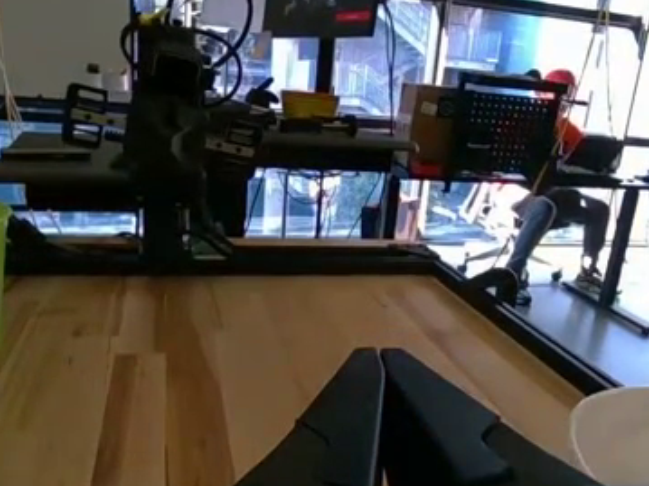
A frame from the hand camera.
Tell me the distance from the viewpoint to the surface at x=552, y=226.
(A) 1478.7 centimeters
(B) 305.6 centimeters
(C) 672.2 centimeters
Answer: B
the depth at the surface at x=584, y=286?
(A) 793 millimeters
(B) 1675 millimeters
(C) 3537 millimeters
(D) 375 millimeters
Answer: C
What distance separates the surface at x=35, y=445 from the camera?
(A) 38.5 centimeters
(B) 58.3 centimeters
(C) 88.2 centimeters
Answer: A
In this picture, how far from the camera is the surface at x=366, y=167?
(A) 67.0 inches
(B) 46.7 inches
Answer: B
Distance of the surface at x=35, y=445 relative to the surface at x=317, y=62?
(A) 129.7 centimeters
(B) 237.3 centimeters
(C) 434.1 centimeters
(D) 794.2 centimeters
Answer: A
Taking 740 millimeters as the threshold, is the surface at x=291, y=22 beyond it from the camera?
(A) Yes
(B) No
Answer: A
